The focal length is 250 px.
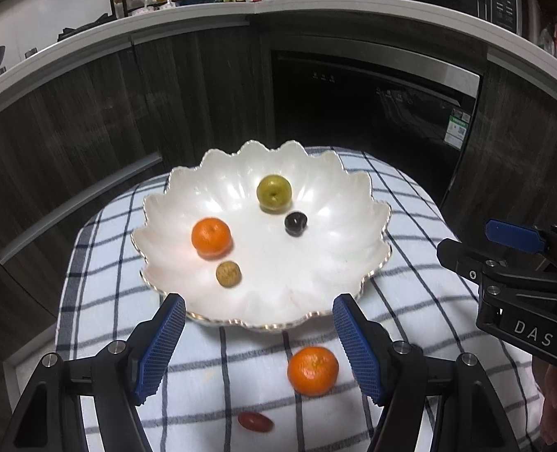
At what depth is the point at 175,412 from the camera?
16.8 cm

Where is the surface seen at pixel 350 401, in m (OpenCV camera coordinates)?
(0.067, 0.154, 0.179)

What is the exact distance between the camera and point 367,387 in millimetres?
71

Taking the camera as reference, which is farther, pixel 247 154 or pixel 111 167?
pixel 111 167

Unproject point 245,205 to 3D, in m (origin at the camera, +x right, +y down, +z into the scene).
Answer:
(-0.046, -0.030, 0.359)

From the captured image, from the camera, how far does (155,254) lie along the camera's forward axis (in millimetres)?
247

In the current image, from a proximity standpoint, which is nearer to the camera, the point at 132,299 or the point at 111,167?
the point at 132,299

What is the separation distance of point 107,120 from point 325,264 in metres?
0.582

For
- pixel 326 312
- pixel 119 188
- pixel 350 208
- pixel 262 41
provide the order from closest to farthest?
pixel 326 312, pixel 350 208, pixel 119 188, pixel 262 41

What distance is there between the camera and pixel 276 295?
0.255 meters

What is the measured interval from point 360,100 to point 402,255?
1.424ft

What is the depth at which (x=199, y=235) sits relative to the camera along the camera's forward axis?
0.892 feet

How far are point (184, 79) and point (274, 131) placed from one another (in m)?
0.378

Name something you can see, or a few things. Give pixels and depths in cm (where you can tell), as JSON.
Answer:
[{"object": "white scalloped bowl", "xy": [303, 277], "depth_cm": 27.2}, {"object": "white counter", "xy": [303, 8]}, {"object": "small brown fruit", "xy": [228, 274], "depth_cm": 25.1}, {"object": "red fruit", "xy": [255, 422], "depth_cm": 15.8}, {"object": "green fruit", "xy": [273, 193], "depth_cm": 32.3}, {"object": "dark round fruit", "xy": [296, 223], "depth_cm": 30.4}]

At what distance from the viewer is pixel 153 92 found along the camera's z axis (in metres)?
0.520

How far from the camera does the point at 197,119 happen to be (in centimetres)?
65.7

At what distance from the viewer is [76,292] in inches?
9.66

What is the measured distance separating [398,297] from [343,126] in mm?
521
